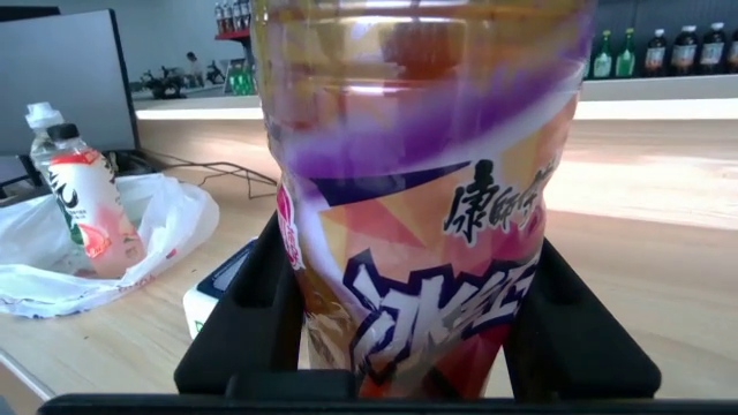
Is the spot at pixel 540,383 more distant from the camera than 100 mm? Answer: no
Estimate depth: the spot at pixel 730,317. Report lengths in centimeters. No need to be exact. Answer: about 32 cm
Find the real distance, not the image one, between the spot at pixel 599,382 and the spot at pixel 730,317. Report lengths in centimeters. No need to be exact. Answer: about 38 cm
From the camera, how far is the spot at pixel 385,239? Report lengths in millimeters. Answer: about 69 mm
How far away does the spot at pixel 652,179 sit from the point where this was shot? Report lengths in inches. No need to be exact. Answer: about 17 in
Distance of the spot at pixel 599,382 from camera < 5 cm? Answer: no
